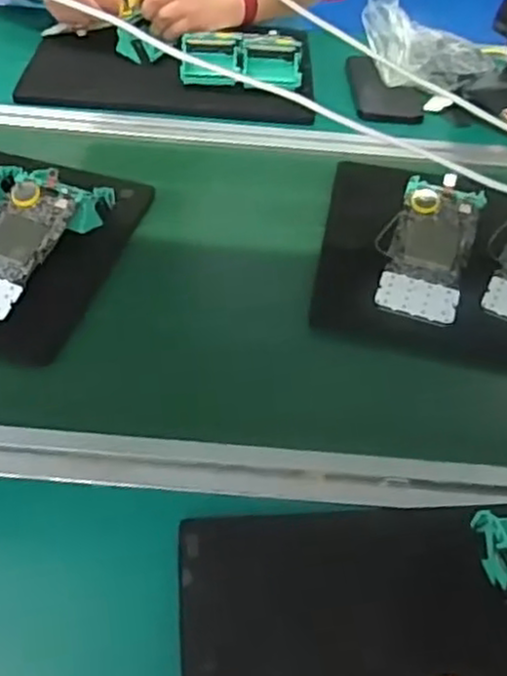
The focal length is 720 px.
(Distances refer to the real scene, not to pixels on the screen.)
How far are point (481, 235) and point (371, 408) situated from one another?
19.2 centimetres

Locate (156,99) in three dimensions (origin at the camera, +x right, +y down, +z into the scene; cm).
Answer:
(-11.9, -29.4, 87.8)

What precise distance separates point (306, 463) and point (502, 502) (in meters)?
0.132

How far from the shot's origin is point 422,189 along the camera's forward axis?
0.664 m

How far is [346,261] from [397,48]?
0.378 m

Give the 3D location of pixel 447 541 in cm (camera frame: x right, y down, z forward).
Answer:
(12.1, 12.7, 45.8)

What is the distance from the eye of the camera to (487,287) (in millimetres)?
631

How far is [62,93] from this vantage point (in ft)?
2.837

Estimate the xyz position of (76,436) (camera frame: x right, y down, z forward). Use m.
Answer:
(-0.129, 0.072, 0.525)

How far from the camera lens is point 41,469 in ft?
1.636

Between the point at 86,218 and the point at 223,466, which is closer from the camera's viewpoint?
the point at 223,466

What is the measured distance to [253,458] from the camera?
51.4 centimetres

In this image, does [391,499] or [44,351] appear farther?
[44,351]

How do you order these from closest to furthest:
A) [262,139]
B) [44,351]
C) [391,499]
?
[391,499] → [44,351] → [262,139]

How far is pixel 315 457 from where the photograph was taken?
526mm

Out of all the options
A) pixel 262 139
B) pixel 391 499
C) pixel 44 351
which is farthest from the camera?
pixel 262 139

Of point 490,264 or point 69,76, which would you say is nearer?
point 490,264

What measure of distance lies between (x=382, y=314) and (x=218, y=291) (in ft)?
0.475

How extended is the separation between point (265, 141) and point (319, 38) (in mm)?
301

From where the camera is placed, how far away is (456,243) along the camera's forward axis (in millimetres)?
643

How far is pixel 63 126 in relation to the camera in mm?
838

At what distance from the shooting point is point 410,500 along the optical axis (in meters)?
0.477

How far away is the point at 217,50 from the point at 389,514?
0.629 m
